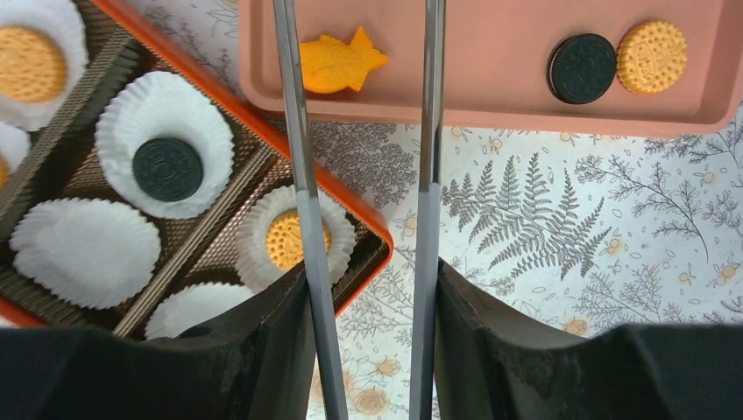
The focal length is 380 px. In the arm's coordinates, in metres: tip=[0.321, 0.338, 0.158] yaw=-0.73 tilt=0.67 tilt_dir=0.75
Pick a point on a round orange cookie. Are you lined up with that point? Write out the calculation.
Round orange cookie: at (651, 60)
Spot straight below the gripper: (363, 209)
Error right in the image ≈ 0.202 m
Error up in the image ≈ 0.097 m
Image right, in the arm's axes = (cos(yaw), sin(yaw)) = (cos(-0.73), sin(-0.73)) = (0.745, -0.667)
Image up, in the arm's axes = (-sin(yaw), cos(yaw)) = (0.667, 0.745)
Move = error right × image right + error up × image up = 0.202 × (0.745, -0.667) + 0.097 × (0.667, 0.745) = (0.215, -0.062) m
New position = tip + move = (0.321, 0.338) + (0.215, -0.062) = (0.536, 0.276) m
Distance to move = √(0.215² + (-0.062)²) = 0.224 m
Lined up (within 0.02 m)? 0.224 ≥ 0.02, so no
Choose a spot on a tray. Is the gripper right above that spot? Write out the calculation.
Tray: at (504, 34)
Spot straight below the gripper: (363, 209)
Error right in the image ≈ 0.099 m
Error up in the image ≈ 0.116 m
Image right, in the arm's axes = (cos(yaw), sin(yaw)) = (cos(-0.73), sin(-0.73)) = (0.745, -0.667)
Image up, in the arm's axes = (-sin(yaw), cos(yaw)) = (0.667, 0.745)
Move = error right × image right + error up × image up = 0.099 × (0.745, -0.667) + 0.116 × (0.667, 0.745) = (0.151, 0.020) m
New position = tip + move = (0.321, 0.338) + (0.151, 0.020) = (0.472, 0.358) m
Distance to move = √(0.151² + 0.020²) = 0.152 m
Lined up (within 0.02 m)? 0.152 ≥ 0.02, so no
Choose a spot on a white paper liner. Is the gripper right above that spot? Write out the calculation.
White paper liner: at (83, 241)
Spot straight below the gripper: (363, 209)
Error right in the image ≈ -0.210 m
Error up in the image ≈ -0.028 m
Image right, in the arm's axes = (cos(yaw), sin(yaw)) = (cos(-0.73), sin(-0.73)) = (0.745, -0.667)
Image up, in the arm's axes = (-sin(yaw), cos(yaw)) = (0.667, 0.745)
Move = error right × image right + error up × image up = -0.210 × (0.745, -0.667) + (-0.028) × (0.667, 0.745) = (-0.175, 0.119) m
New position = tip + move = (0.321, 0.338) + (-0.175, 0.119) = (0.146, 0.457) m
Distance to move = √((-0.175)² + 0.119²) = 0.212 m
Lined up (within 0.02 m)? 0.212 ≥ 0.02, so no
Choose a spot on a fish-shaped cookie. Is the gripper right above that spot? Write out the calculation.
Fish-shaped cookie: at (339, 63)
Spot straight below the gripper: (363, 209)
Error right in the image ≈ -0.015 m
Error up in the image ≈ 0.093 m
Image right, in the arm's axes = (cos(yaw), sin(yaw)) = (cos(-0.73), sin(-0.73)) = (0.745, -0.667)
Image up, in the arm's axes = (-sin(yaw), cos(yaw)) = (0.667, 0.745)
Move = error right × image right + error up × image up = -0.015 × (0.745, -0.667) + 0.093 × (0.667, 0.745) = (0.051, 0.079) m
New position = tip + move = (0.321, 0.338) + (0.051, 0.079) = (0.372, 0.417) m
Distance to move = √(0.051² + 0.079²) = 0.094 m
Lined up (within 0.02 m)? 0.094 ≥ 0.02, so no
